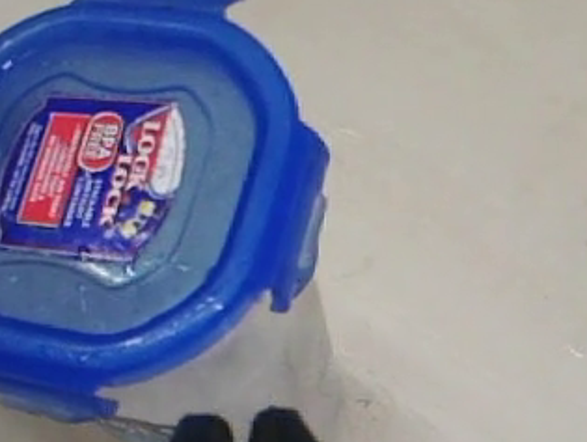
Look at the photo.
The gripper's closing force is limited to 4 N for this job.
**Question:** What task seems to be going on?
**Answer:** The gripper seems to be approaching a clear container with a blue-rimmed lid, perhaps to grasp or open it.

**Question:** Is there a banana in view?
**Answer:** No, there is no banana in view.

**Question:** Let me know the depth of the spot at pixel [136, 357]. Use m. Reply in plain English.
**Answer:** The range from the camera to the spot at pixel [136, 357] is 0.142 m.

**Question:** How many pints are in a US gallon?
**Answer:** There are 8 US pints in a US gallon.

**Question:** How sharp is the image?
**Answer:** The image is fairly soft and low in resolution, though the large lettering can still be read.

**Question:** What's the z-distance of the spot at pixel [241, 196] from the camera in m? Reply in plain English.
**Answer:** Looking through the camera, the spot at pixel [241, 196] is about 0.152 m away.

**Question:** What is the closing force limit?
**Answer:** 4 N

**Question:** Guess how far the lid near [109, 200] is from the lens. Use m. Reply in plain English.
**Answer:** The distance between the lens and the lid near [109, 200] is 0.154 m.

